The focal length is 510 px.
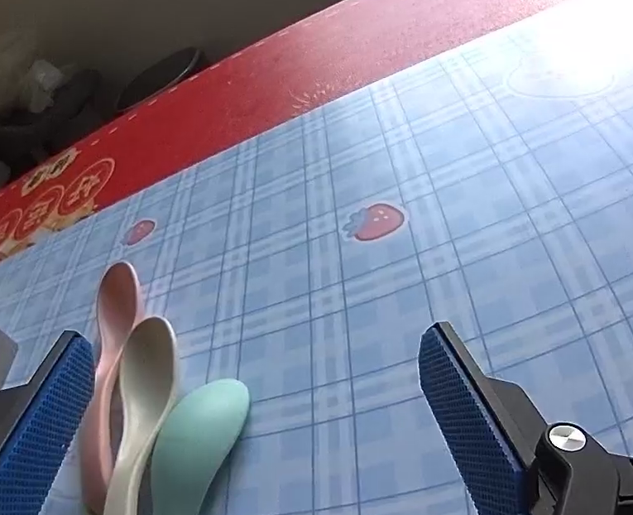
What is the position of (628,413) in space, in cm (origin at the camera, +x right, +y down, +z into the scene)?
(9.7, 5.0, 13.2)

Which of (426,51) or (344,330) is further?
(426,51)

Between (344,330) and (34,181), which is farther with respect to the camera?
(34,181)

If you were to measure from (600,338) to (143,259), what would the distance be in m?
0.264

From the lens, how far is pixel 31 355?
11.76 inches

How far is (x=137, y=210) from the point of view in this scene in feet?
1.207

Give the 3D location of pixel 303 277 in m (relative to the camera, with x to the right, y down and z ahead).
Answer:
(-0.006, 0.010, 0.240)

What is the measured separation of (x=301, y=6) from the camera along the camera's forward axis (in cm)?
112.5

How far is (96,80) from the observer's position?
44.03 inches

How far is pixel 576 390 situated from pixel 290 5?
1176 mm

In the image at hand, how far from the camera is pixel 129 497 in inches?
6.48

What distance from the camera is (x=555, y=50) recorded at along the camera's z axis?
0.865 feet

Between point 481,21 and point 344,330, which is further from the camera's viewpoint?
point 481,21

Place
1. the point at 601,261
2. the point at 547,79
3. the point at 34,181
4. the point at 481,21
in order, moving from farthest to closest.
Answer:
the point at 34,181, the point at 481,21, the point at 547,79, the point at 601,261

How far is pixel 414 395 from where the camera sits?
0.571 feet

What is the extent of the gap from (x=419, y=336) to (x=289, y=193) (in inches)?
5.25

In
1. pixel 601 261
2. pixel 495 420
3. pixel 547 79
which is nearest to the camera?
pixel 495 420

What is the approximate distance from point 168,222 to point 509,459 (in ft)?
0.963

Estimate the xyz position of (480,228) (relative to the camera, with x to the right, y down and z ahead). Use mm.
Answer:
(70, -11, 210)

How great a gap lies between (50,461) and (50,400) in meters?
0.013

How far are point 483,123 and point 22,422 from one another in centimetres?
24.6

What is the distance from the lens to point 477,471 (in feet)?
0.284

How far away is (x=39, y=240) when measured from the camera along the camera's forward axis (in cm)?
42.3
